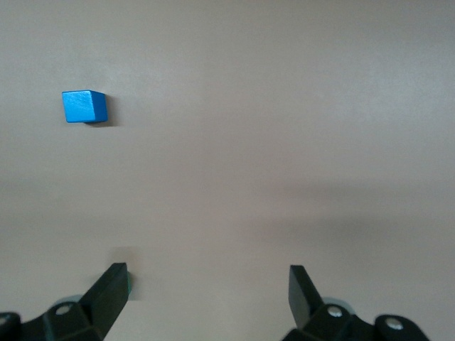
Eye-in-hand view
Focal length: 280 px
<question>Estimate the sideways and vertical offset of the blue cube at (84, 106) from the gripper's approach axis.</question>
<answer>left 8.8 in / up 5.2 in</answer>
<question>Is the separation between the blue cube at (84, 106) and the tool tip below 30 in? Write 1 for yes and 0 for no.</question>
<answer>1</answer>
